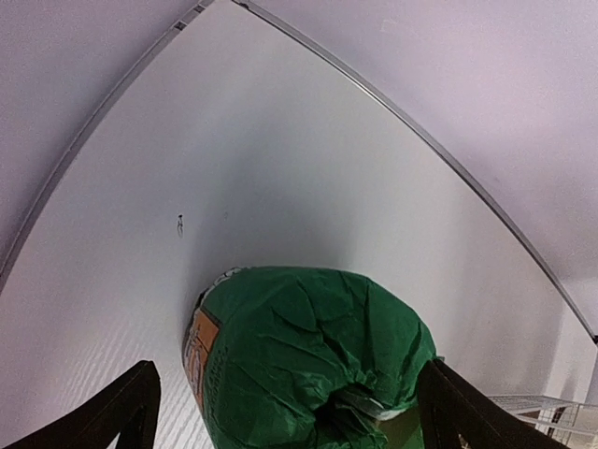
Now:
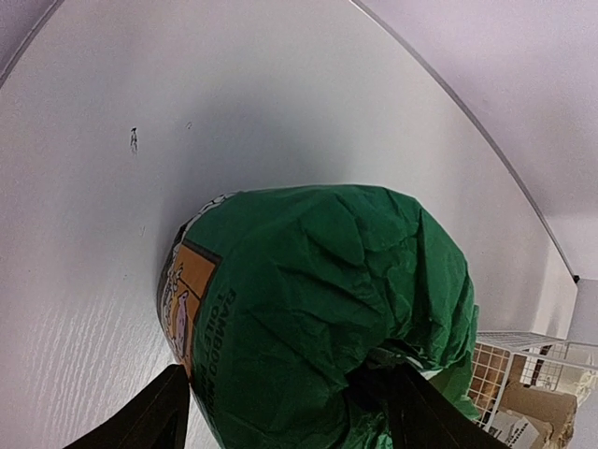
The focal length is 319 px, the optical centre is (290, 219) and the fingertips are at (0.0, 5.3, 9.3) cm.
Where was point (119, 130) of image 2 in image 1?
[168, 217]
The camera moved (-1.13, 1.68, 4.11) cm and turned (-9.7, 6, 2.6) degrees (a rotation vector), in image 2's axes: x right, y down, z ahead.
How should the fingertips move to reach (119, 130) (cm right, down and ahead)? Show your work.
Same point in image 1: (168, 217)
Lens distortion: too large to triangulate
Depth ≈ 15.4 cm
Right of the camera ≈ -9.4 cm
Down from the camera ≈ -4.9 cm
Offset = (right, down, depth) - fingertips = (-9.4, -4.9, 15.4) - (0.0, 5.3, 9.3) = (-9.4, -10.2, 6.1) cm
Is that point where the fingertips would close? no
